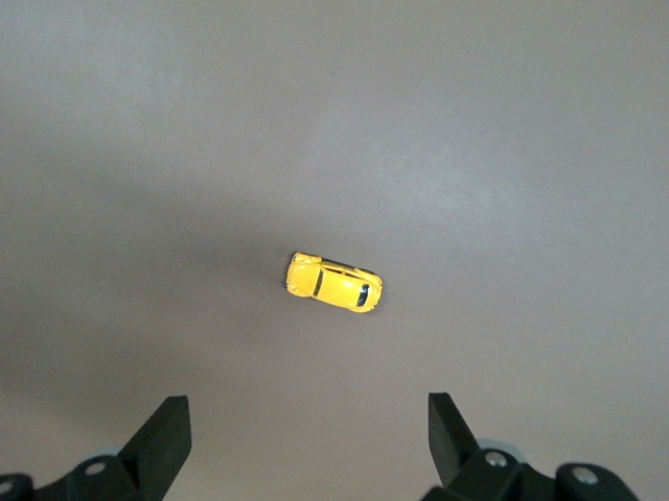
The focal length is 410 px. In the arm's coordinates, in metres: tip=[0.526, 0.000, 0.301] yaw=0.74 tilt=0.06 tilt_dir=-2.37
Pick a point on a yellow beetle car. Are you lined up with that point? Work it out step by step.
Yellow beetle car: at (332, 282)
Where the gripper would land: (339, 279)
Error right in the picture ≈ -0.006 m
Error up in the picture ≈ -0.004 m
Picture right, in the arm's axes = (cos(yaw), sin(yaw)) = (cos(0.74), sin(0.74)) = (0.738, 0.674)
Picture up, in the arm's axes = (-sin(yaw), cos(yaw)) = (-0.674, 0.738)
Move = error right × picture right + error up × picture up = -0.006 × (0.738, 0.674) + (-0.004) × (-0.674, 0.738) = (-0.002, -0.007) m
New position = tip + move = (0.526, 0.000) + (-0.002, -0.007) = (0.524, -0.007) m
Length of the move = √((-0.002)² + (-0.007)²) = 0.007 m
Lined up (within 0.02 m)? 0.007 < 0.02, so yes
